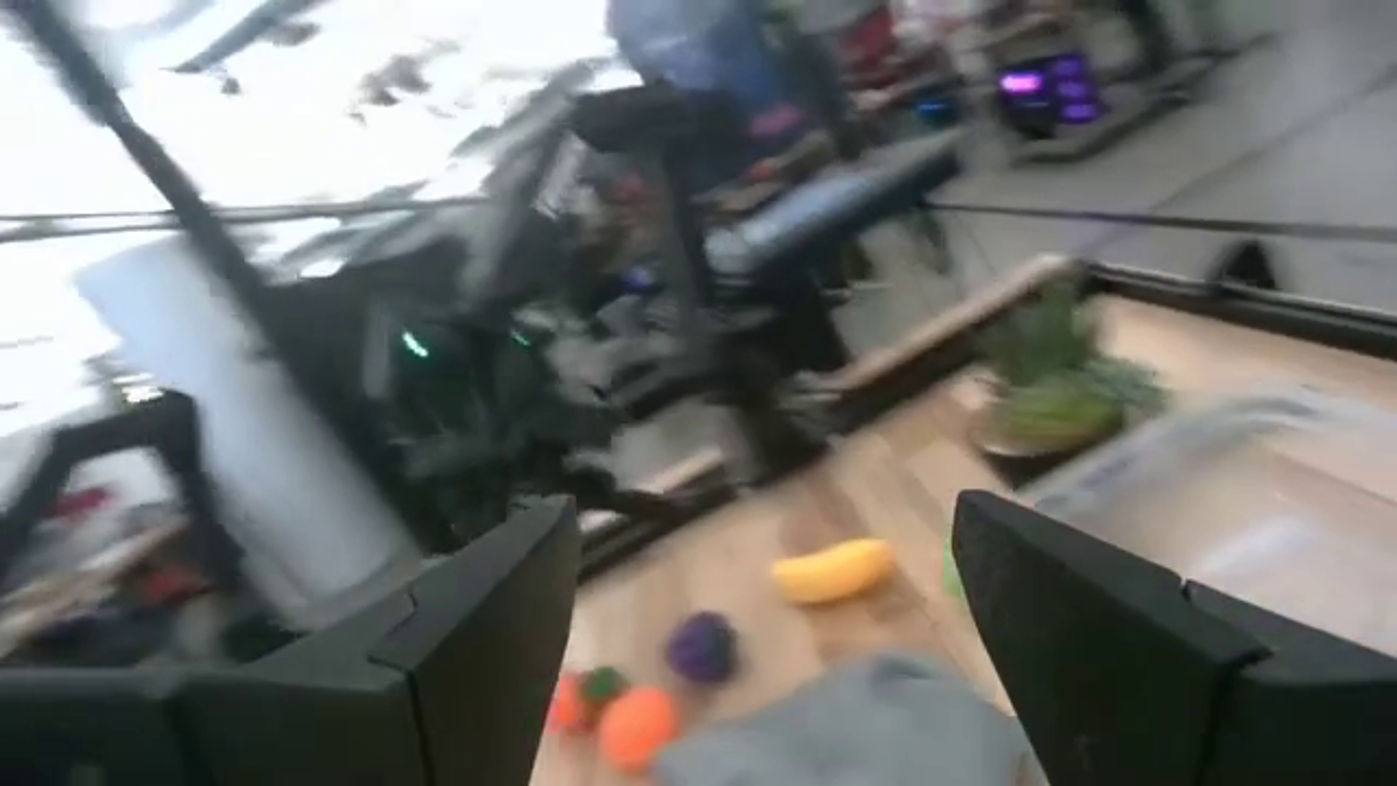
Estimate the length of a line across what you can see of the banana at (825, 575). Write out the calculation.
Actual span ~ 8.5 cm
Opposite edges: (781, 588), (892, 556)
Span in pixels = sqrt((892 - 781)**2 + (588 - 556)**2) = 116 px
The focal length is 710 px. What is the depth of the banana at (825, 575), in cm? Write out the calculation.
Distance from the camera = focal length * actual span / span in pixels = 710 * 8.5 / 116 = 52.0 cm
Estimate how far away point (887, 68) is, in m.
4.817
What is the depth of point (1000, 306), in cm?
78.1
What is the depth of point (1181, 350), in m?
0.557
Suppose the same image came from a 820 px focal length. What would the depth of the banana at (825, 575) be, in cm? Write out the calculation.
Distance from the camera = focal length * actual span / span in pixels = 820 * 8.5 / 116 = 60.1 cm
